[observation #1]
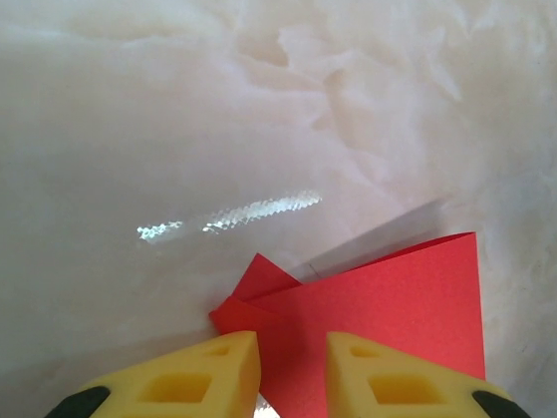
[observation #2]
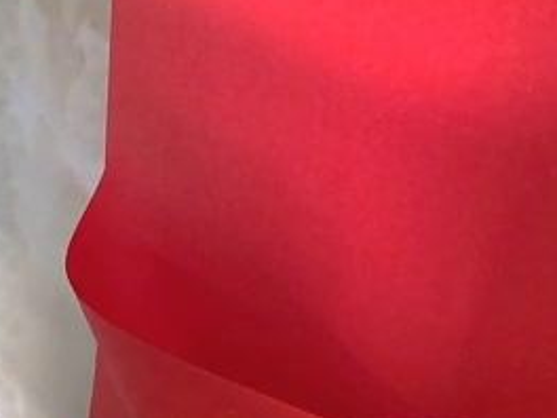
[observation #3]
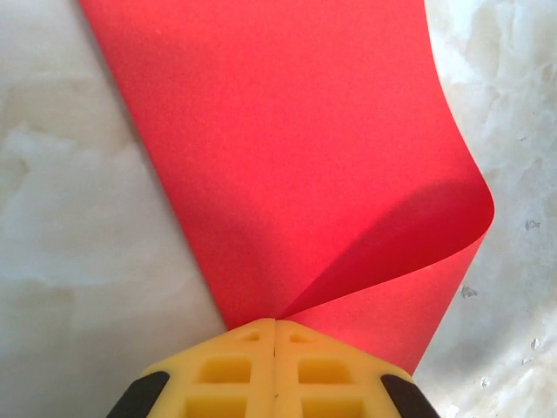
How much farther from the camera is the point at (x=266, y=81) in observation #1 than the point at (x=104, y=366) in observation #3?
2.3 cm
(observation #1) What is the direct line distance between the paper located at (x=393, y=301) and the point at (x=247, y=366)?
5.0 cm
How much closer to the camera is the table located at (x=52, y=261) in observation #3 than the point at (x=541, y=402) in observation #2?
2.3 cm
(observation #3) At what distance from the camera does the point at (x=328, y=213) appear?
9.8 cm
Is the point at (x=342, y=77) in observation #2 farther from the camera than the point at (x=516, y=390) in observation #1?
no
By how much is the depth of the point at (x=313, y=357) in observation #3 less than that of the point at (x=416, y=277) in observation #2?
3.0 cm
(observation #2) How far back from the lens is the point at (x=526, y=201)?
8.7 cm
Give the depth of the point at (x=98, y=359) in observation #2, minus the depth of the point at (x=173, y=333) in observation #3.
7.9 cm
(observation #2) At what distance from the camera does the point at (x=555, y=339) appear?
8.8 cm
